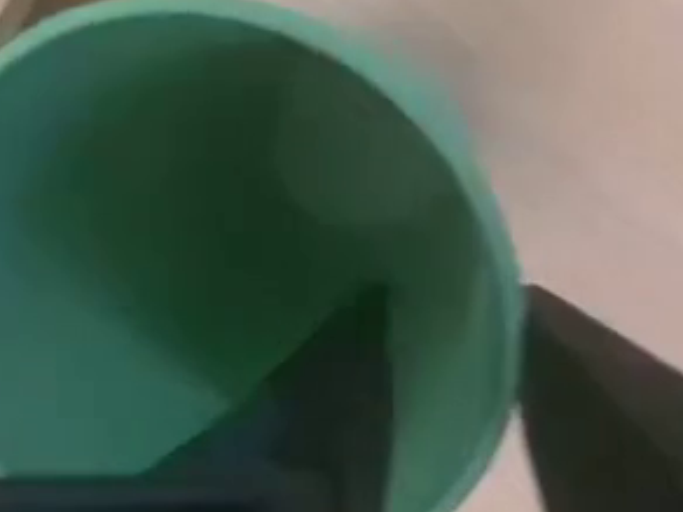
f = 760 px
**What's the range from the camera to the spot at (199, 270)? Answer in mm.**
Around 170 mm.

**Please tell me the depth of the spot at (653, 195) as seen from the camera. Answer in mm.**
Around 205 mm.

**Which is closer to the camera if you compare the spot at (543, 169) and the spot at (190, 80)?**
The spot at (190, 80).

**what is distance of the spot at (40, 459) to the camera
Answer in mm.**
Around 122 mm.

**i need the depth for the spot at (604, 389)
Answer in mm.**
Around 72 mm.

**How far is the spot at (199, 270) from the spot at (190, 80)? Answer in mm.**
Around 44 mm.

